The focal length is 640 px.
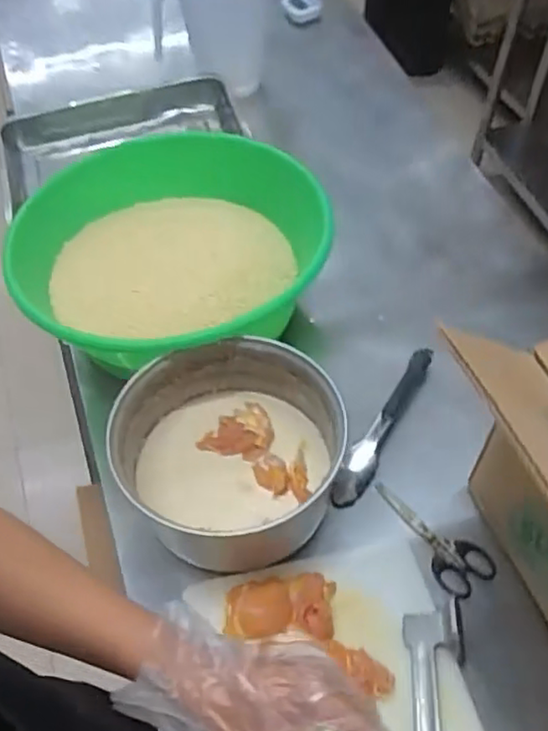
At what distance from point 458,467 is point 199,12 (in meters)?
0.988

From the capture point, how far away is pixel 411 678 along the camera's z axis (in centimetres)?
56.0

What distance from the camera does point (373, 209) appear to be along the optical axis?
1.126 metres

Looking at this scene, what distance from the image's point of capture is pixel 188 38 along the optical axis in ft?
4.479

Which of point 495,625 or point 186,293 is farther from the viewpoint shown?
point 186,293

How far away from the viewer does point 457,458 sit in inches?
29.28

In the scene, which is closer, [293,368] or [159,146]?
[293,368]

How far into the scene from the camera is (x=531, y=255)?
105.6 cm

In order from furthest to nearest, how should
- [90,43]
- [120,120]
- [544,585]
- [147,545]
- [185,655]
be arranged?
[90,43] > [120,120] > [147,545] > [544,585] > [185,655]

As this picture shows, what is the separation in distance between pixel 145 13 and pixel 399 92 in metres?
0.555

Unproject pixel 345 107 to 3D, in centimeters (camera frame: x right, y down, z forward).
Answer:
(11.9, -41.9, 119.7)

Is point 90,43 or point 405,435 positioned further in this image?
point 90,43

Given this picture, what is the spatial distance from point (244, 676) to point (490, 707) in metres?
0.388

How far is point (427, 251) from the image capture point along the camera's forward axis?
108.6 cm

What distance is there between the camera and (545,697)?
0.603 meters

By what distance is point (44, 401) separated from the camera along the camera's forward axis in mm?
2481

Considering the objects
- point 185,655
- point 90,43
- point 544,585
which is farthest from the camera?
point 90,43

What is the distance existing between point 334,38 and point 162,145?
574 millimetres

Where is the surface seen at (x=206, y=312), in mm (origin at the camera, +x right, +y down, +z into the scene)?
(-86, -57, 830)

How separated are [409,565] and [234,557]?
0.183 meters

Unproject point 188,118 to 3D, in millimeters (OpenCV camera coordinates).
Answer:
(-146, -398, 1172)

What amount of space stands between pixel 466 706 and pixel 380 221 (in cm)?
78.2

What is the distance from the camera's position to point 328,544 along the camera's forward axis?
66.3 centimetres
